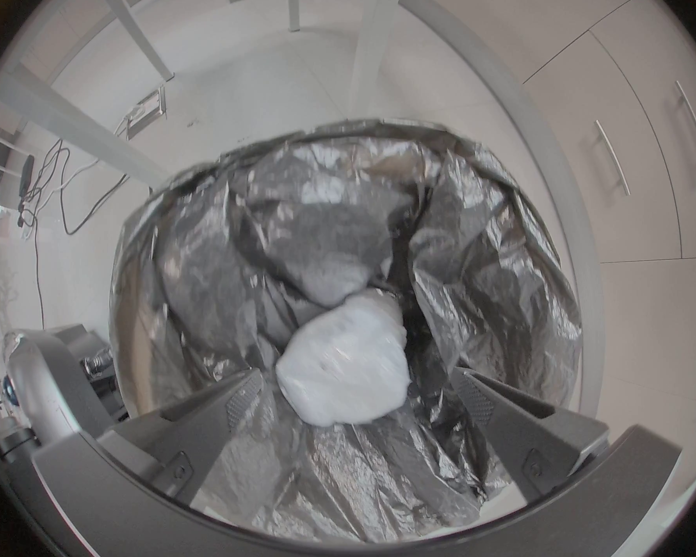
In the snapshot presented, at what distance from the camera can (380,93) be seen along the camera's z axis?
31.3 cm

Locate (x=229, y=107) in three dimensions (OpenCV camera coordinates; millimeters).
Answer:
(-229, -325, 277)

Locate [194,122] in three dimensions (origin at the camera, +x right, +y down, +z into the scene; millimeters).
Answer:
(-302, -299, 268)

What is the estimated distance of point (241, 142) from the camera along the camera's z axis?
0.935 ft

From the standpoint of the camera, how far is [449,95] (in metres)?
0.332

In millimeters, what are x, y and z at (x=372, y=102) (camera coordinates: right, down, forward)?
(47, -340, 312)

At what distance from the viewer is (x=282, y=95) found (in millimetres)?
290

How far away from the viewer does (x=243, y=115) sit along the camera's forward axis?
0.926 ft

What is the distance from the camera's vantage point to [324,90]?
30.0 cm

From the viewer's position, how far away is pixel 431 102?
327 millimetres

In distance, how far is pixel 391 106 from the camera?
31.6 centimetres

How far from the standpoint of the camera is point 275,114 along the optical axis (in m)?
0.290
